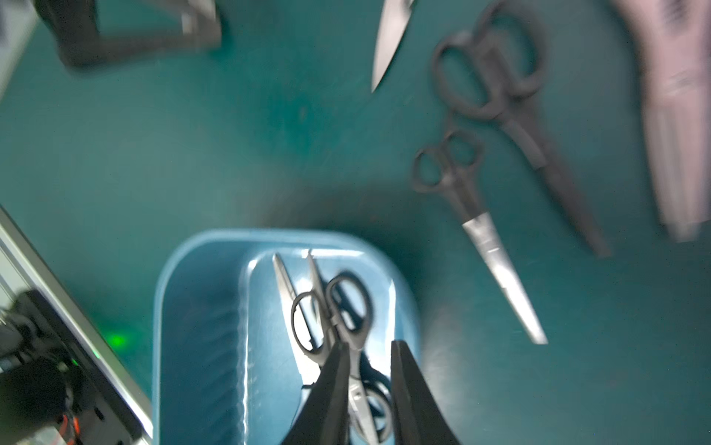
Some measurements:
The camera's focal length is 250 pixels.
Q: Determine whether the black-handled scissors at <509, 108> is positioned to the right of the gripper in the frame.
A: yep
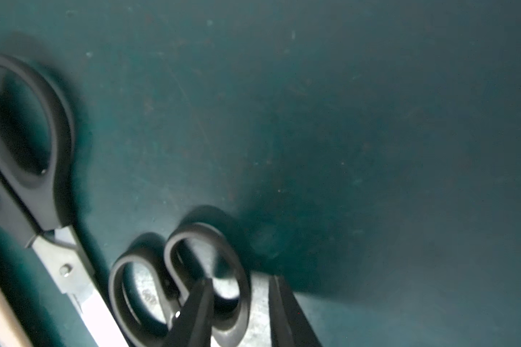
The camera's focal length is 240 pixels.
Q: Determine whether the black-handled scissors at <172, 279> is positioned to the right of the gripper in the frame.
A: nope
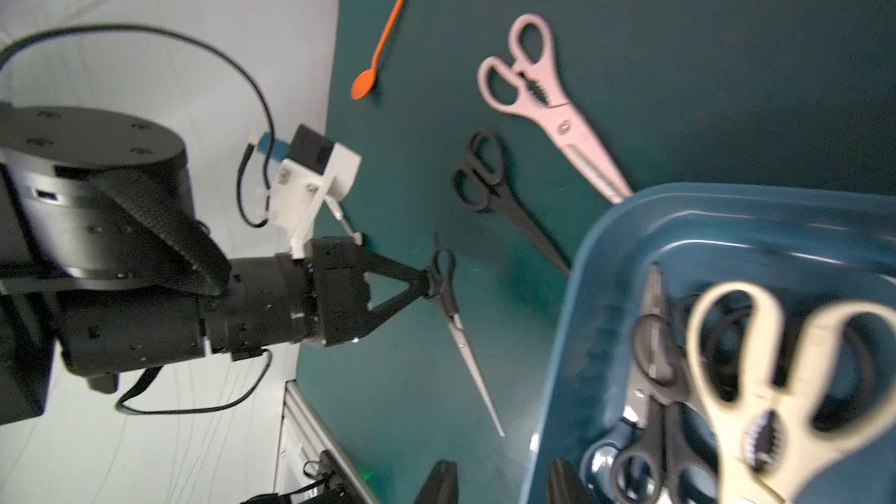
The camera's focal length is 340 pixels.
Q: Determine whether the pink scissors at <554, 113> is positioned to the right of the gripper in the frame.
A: yep
